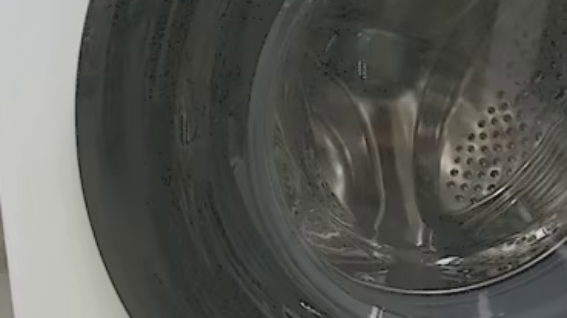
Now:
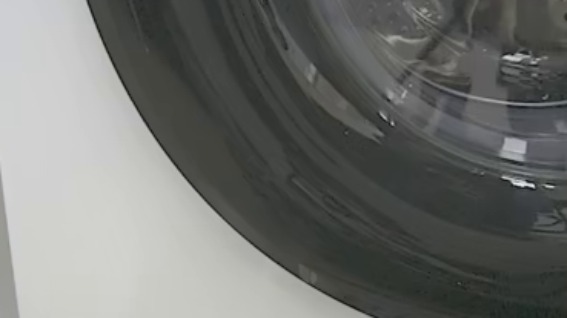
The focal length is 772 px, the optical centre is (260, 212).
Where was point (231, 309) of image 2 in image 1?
out of view
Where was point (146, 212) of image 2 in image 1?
out of view
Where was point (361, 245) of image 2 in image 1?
out of view
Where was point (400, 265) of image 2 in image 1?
out of view
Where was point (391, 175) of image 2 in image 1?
out of view
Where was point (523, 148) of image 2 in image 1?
out of view
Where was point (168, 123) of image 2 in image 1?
out of view
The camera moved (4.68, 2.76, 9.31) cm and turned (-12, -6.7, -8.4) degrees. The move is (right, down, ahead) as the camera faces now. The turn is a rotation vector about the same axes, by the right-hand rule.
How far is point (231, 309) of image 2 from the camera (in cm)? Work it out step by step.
Match in image 1: out of view, so can't triangulate
Depth ≈ 48.3 cm
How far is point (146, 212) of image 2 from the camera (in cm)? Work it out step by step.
Match in image 1: out of view, so can't triangulate
Depth ≈ 44.8 cm
